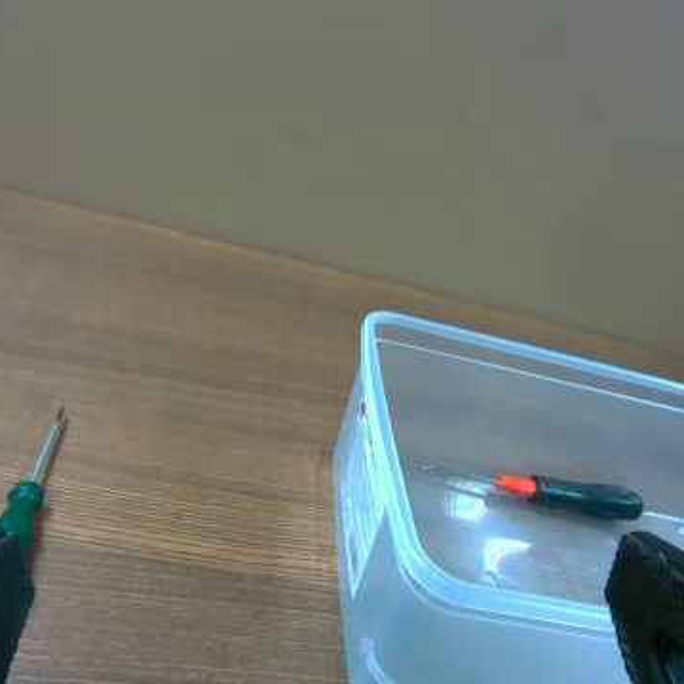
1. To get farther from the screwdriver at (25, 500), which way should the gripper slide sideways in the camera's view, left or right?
right
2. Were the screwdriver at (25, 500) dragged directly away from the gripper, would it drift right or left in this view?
left
